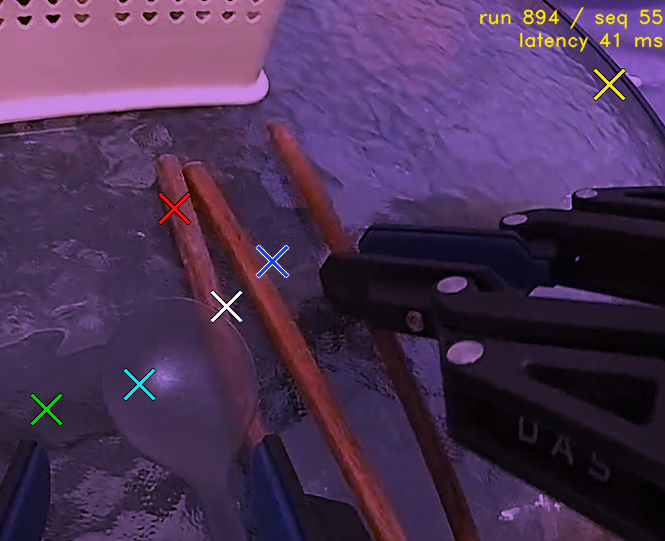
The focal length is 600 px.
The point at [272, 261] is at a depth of 18.0 cm.
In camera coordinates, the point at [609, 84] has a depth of 37.4 cm.
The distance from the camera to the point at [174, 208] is 17.0 cm.
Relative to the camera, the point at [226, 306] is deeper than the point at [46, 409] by 3.3 cm.
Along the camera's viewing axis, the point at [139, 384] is 14.1 cm out.
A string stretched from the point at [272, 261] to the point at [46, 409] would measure 8.0 cm.
